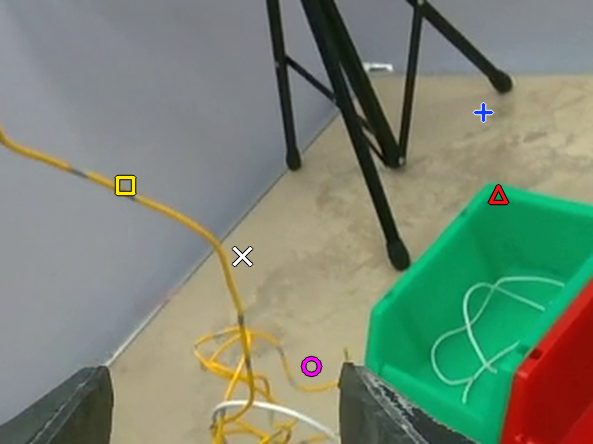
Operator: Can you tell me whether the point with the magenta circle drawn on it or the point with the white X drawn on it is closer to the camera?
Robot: the point with the magenta circle drawn on it
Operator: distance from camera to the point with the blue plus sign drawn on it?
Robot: 77.4 cm
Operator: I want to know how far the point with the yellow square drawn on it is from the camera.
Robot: 78.8 cm
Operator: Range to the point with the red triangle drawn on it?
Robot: 54.4 cm
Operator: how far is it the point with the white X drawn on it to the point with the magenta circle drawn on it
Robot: 20.4 cm
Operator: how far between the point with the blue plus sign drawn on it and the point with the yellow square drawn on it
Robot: 39.7 cm
